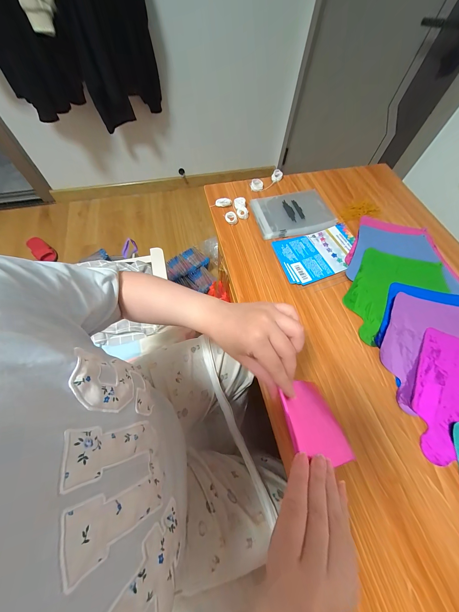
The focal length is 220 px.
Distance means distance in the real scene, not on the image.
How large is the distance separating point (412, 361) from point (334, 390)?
15.9cm

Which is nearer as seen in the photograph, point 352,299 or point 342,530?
point 342,530

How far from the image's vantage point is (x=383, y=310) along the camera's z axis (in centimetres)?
43.1

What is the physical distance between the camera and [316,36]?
119.6 cm

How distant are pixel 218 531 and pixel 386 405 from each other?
15.31 inches

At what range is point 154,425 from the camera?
0.304 m

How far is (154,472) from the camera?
0.256m

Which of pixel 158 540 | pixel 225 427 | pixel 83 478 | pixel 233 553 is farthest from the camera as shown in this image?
pixel 225 427

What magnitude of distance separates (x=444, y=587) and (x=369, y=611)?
9.7 centimetres

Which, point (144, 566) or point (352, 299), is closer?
point (144, 566)

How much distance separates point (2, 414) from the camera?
0.160 metres

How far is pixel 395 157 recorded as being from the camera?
86.7cm

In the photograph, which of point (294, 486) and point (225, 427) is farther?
point (225, 427)

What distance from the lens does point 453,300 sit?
1.481ft

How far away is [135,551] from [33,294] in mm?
261

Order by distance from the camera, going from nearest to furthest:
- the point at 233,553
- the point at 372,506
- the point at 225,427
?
1. the point at 372,506
2. the point at 233,553
3. the point at 225,427

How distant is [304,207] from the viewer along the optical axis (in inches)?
22.28

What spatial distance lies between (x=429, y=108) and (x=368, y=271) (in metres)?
0.717

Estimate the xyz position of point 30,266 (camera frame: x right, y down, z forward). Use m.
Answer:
(-0.230, -0.046, 0.256)

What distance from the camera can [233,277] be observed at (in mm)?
461

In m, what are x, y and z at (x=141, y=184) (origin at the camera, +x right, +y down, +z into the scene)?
(-0.670, -0.924, 1.674)

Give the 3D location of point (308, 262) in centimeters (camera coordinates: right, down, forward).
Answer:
(17.1, -9.5, 47.9)

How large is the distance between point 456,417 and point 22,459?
1.792 feet
